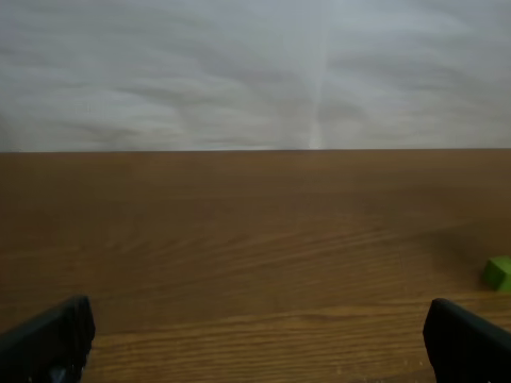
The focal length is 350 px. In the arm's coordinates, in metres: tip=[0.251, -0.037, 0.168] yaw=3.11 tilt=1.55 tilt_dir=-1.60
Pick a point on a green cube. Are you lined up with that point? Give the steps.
Green cube: at (504, 273)
Where the gripper would land if lowered straight down: below the picture
Offset right in the picture ≈ 0.264 m
Offset up in the picture ≈ 0.229 m
Picture right, in the arm's axes = (cos(yaw), sin(yaw)) = (cos(3.11), sin(3.11)) = (-1.000, 0.032)
Picture up, in the arm's axes = (-sin(yaw), cos(yaw)) = (-0.032, -1.000)
Move = offset right * picture right + offset up * picture up = 0.264 * (-1.000, 0.032) + 0.229 * (-0.032, -1.000) = (-0.271, -0.221) m
New position = tip + move = (0.251, -0.037) + (-0.271, -0.221) = (-0.020, -0.258) m
Length of the move = sqrt((-0.271)^2 + (-0.221)^2) = 0.350 m
Lined up (within 0.02 m)? 0.350 >= 0.02, so no
